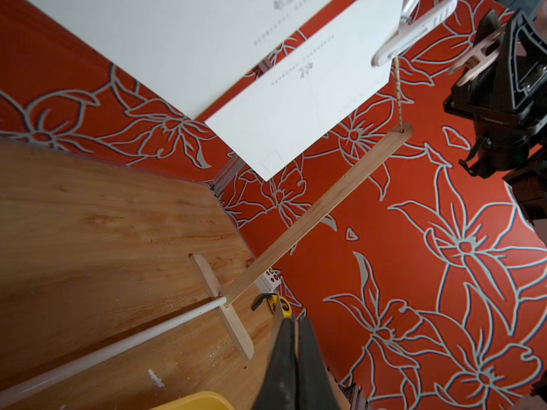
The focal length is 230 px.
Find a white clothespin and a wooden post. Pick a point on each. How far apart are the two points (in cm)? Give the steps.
White clothespin: pixel (412, 31), depth: about 16.9 cm
Wooden post: pixel (392, 141), depth: about 35.4 cm
Difference in the image plane: about 7.0 cm
Depth difference = 35.4 - 16.9 = 18.5 cm
Total distance = sqrt(difference in the image plane^2 + depth difference^2) = sqrt(7.0^2 + 18.5^2) = 19.8 cm
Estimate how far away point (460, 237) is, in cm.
58.4
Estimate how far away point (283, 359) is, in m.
0.071
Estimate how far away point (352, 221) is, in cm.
68.4
